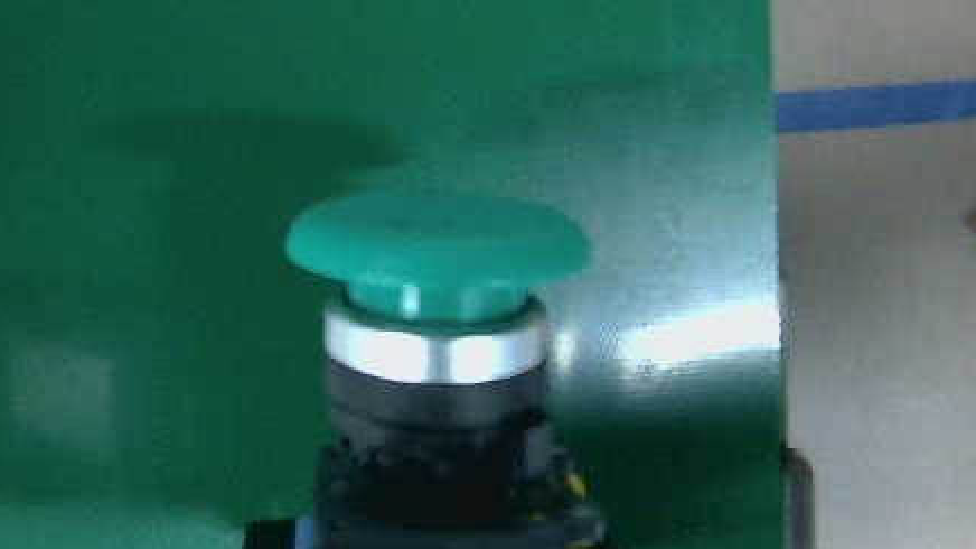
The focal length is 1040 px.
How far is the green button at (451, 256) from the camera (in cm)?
14.3
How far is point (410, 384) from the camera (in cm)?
13.4
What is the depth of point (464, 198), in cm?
15.7
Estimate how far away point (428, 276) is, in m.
0.132
